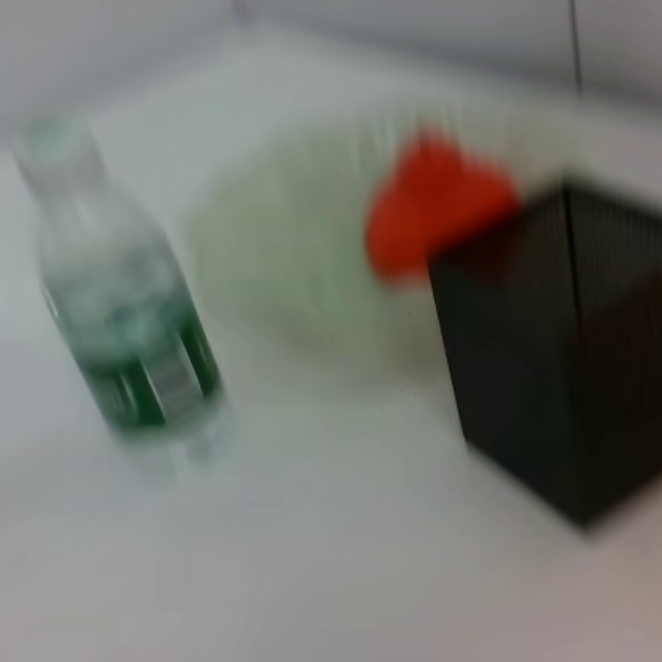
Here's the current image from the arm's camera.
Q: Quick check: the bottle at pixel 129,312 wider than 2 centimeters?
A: yes
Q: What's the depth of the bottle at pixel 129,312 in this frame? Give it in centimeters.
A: about 39.3 centimeters
